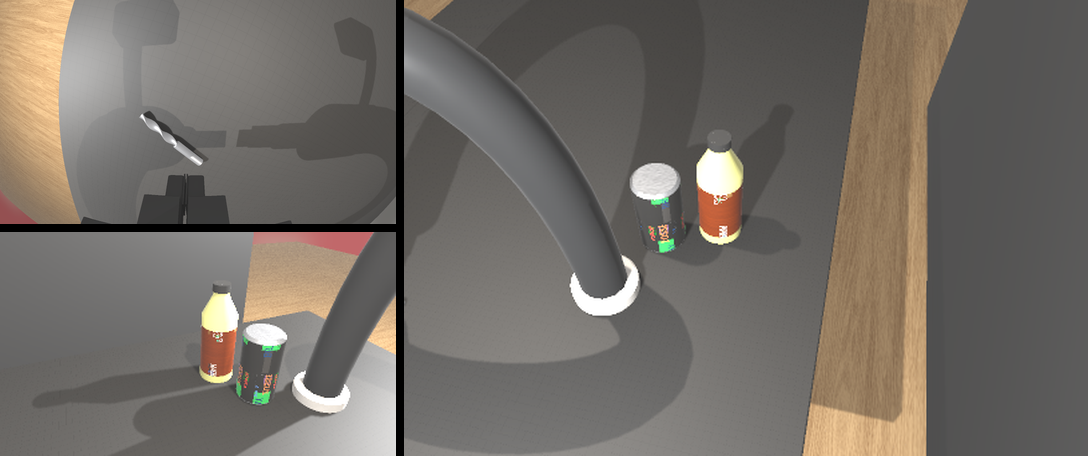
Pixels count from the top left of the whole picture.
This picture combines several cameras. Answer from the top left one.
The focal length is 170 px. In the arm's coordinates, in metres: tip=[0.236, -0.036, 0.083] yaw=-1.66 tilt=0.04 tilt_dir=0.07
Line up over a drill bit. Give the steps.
Drill bit: at (173, 141)
Going straight down, the gripper lands at: (189, 137)
Gap right in the image ≈ -0.015 m
Gap up in the image ≈ -0.001 m
Image right, in the arm's axes = (cos(yaw), sin(yaw)) = (cos(-1.66), sin(-1.66)) = (-0.089, -0.996)
Image up, in the arm's axes = (-sin(yaw), cos(yaw)) = (0.996, -0.089)
Move = gap right × image right + gap up × image up = -0.015 × (-0.089, -0.996) + (-0.001) × (0.996, -0.089) = (0.000, 0.015) m
Target = tip + move = (0.236, -0.036) + (0.000, 0.015) = (0.236, -0.021) m
Length of the move = √(0.000² + 0.015²) = 0.015 m
Already lined up (within 0.02 m)? 0.015 < 0.02, so yes
